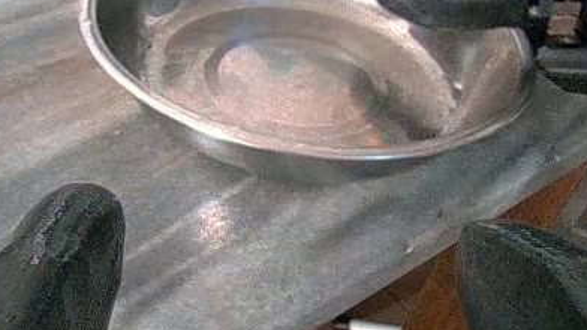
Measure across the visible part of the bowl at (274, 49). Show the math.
True size ≈ 15.6 cm
Edge pixels: (81, 18), (529, 90)
Apparent size = √((529 - 81)² + (90 - 18)²) = 454 px
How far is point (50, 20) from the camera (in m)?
0.261
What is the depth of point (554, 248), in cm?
8.4
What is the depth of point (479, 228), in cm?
10.2
